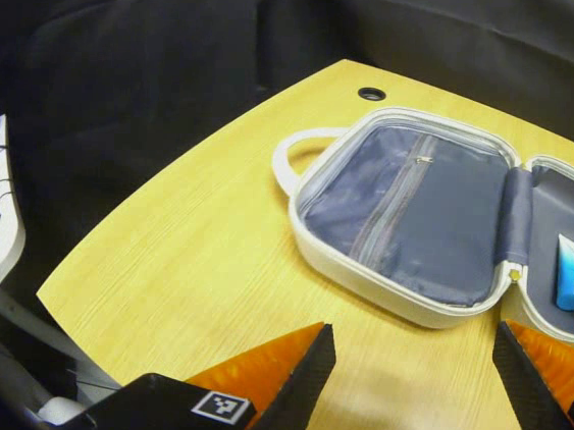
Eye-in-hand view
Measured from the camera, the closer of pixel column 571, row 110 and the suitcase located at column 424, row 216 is the suitcase located at column 424, row 216.
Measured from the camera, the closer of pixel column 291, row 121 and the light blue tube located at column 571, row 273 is the light blue tube located at column 571, row 273.
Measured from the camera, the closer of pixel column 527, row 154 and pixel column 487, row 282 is pixel column 487, row 282.
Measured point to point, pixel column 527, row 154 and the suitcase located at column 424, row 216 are 31.3 centimeters apart.
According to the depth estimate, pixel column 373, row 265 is 25.7 centimeters from the camera.
